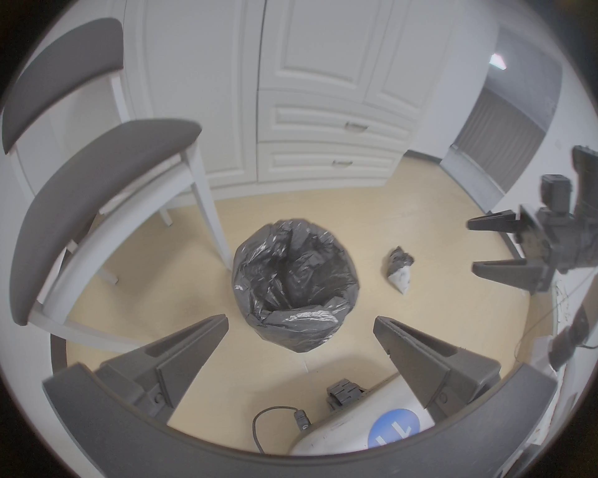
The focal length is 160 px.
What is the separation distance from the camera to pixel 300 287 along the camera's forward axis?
37.1cm

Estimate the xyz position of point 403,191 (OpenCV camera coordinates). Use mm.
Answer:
(737, -335, 986)

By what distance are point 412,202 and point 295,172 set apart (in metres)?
0.82

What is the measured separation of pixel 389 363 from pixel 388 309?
188 mm

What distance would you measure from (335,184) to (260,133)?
47.9 centimetres

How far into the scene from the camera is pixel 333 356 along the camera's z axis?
0.40m

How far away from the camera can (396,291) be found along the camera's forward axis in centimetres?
54.6

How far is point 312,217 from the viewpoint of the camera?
70.8cm

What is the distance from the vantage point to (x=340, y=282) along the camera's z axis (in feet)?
0.97

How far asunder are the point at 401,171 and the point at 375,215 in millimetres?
810

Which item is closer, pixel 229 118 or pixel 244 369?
pixel 244 369

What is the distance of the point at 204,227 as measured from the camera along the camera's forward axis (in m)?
0.60

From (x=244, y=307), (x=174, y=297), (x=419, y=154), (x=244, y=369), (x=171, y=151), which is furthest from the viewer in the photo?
(x=419, y=154)

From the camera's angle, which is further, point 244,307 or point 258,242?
point 258,242

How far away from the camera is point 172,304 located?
16.06 inches

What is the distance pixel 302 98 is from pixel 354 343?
0.81m

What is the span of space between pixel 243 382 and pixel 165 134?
1.797 ft

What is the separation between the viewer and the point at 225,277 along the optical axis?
49.6 centimetres

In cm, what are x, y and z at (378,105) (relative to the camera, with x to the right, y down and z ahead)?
(32.8, -54.7, 49.9)

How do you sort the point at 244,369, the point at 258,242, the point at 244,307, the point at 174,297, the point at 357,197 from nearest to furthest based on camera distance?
the point at 244,307, the point at 258,242, the point at 244,369, the point at 174,297, the point at 357,197

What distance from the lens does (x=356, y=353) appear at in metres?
0.41

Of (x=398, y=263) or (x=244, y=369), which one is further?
(x=398, y=263)

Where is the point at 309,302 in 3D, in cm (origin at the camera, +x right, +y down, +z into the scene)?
(2.5, 14.2, 35.3)
